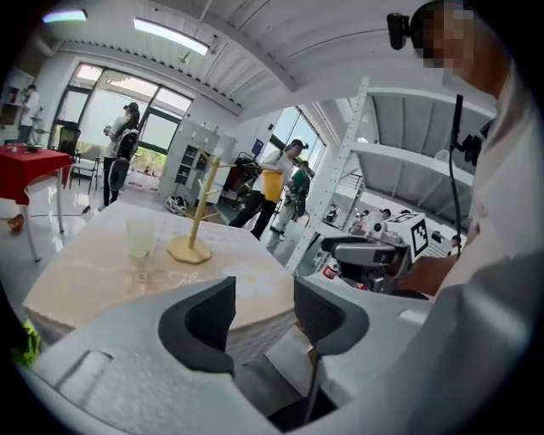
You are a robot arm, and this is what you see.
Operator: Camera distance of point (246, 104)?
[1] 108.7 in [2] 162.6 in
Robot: 1
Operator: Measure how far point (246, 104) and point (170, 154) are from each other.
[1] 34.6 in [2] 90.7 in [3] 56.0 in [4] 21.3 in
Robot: 2
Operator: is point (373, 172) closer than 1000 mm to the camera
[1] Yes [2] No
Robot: 1
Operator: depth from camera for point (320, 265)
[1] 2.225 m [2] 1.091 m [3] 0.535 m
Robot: 2
